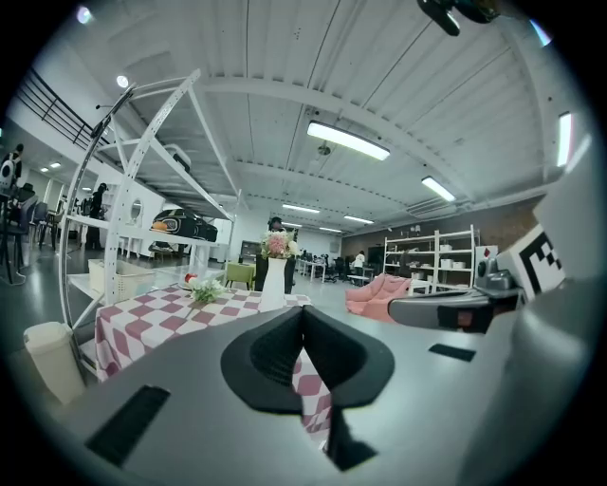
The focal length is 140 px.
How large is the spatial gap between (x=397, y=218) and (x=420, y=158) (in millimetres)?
3434

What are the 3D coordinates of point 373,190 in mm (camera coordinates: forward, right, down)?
(3444, 1892, -1258)

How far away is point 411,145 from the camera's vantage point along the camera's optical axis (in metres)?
1.571

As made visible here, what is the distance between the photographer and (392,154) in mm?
2042

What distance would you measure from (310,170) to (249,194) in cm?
255.7

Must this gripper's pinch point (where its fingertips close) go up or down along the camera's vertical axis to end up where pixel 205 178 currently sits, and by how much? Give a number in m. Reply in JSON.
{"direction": "up", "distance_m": 0.847}

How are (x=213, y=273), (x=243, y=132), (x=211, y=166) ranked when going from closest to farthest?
(x=211, y=166) < (x=213, y=273) < (x=243, y=132)

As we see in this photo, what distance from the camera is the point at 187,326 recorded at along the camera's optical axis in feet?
1.072

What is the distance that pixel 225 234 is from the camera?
5.265 metres

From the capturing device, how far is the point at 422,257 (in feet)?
11.830

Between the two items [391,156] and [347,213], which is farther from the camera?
[347,213]

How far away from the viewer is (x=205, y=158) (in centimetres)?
118.1

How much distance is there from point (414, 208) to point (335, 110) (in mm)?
3863

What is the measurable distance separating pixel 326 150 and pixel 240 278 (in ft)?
8.912

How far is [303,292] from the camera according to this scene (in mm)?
3582

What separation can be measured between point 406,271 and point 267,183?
200.54 inches

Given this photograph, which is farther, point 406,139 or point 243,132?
point 243,132

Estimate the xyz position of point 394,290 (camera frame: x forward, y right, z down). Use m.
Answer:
(1.657, 1.240, 0.712)

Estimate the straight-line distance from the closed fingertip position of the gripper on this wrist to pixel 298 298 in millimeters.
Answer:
761

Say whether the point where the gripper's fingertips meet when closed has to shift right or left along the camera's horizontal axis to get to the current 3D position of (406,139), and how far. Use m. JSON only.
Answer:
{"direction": "right", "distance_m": 1.500}

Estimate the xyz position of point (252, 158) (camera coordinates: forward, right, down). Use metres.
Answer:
(2.757, -1.043, -1.694)

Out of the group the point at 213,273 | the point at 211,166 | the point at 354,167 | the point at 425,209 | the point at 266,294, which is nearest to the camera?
the point at 266,294

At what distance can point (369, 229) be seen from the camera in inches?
217.09

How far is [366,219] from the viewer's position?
492.9 centimetres

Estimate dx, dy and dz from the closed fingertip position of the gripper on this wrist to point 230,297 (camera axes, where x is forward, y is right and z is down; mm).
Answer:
(541, -364, 249)

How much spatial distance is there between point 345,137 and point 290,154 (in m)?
1.304

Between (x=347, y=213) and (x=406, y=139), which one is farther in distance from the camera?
(x=347, y=213)
